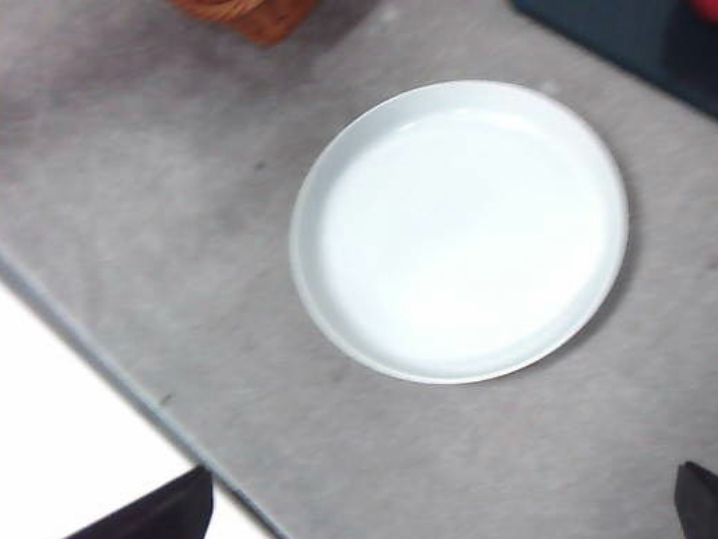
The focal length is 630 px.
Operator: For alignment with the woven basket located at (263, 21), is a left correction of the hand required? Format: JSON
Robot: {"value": true}
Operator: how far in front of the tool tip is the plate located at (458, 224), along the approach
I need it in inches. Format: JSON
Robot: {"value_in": 10.2}
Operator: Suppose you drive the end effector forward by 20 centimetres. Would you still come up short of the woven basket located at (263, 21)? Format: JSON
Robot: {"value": true}
